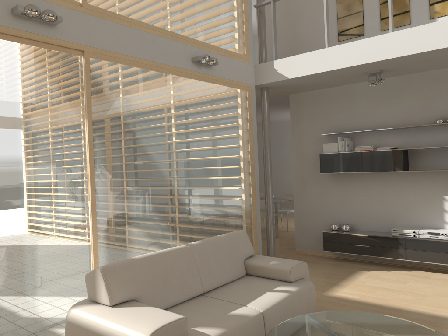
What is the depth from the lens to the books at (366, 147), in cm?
567.0
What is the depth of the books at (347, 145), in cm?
585.6
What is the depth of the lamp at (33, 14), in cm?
317.4
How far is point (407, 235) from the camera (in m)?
5.340
